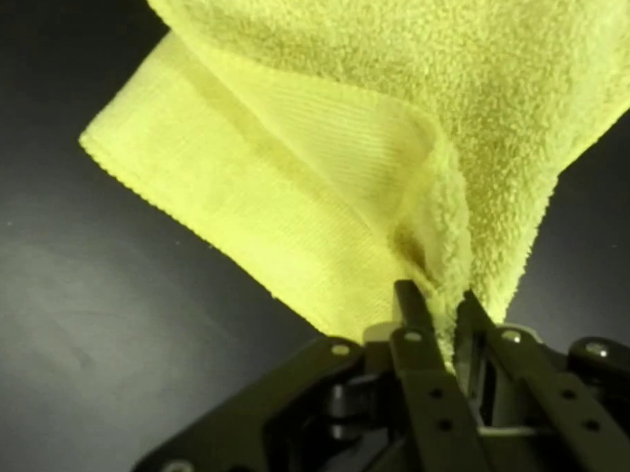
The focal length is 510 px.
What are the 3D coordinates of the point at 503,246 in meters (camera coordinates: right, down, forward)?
(0.057, 0.003, 0.153)

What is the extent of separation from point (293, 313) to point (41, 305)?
0.091 metres

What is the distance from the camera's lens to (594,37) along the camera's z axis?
14.6 cm

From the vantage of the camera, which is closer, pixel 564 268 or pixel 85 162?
pixel 85 162

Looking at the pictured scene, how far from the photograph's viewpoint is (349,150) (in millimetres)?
155

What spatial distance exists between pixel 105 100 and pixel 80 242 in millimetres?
51

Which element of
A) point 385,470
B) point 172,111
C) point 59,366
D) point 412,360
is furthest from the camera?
point 59,366

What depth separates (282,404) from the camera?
0.100m

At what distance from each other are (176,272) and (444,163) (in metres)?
0.104

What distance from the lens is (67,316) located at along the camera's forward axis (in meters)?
0.193

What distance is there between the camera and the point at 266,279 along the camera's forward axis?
0.178 m

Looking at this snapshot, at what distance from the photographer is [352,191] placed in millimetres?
161

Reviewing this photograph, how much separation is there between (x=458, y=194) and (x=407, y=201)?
0.051 feet

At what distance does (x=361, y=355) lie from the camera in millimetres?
118

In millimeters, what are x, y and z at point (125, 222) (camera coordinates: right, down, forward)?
(-66, -5, 183)

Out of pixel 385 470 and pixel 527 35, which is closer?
pixel 385 470

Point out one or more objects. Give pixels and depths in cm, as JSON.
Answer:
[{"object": "towel", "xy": [506, 95], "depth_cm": 14.9}]

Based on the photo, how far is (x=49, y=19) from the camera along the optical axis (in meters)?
0.160
